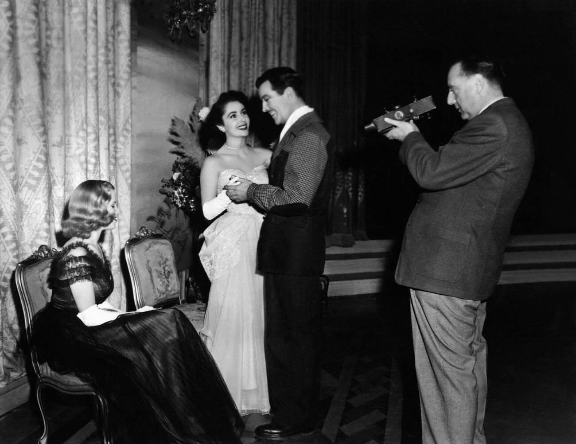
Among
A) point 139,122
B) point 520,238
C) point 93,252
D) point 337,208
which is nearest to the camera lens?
point 93,252

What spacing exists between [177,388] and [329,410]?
0.99 metres

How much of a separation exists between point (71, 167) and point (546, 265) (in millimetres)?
6239

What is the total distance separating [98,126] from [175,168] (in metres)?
0.92

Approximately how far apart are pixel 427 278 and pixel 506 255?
5.71 meters

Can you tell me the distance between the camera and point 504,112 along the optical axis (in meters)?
1.93

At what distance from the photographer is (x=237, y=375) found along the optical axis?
282 centimetres

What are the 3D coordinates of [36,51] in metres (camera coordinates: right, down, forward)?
(-1.36, -0.92, 2.84)

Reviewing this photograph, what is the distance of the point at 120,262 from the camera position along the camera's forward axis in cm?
359

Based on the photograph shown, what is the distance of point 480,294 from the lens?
204 centimetres

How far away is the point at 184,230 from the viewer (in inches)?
176

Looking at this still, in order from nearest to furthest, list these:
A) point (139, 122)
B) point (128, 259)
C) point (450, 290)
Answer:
point (450, 290), point (128, 259), point (139, 122)

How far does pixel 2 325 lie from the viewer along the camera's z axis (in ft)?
9.35

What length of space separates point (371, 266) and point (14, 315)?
430 centimetres

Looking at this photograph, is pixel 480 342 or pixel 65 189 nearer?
pixel 480 342

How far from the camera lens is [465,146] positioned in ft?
6.32

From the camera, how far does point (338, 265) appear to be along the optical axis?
6227 millimetres

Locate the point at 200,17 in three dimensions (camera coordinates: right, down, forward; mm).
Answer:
(-725, -1707, 4383)

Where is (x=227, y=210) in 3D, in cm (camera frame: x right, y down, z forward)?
(-34, -7, 294)

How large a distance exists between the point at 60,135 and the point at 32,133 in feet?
0.63

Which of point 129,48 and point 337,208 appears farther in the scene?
point 337,208

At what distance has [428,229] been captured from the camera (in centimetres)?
207
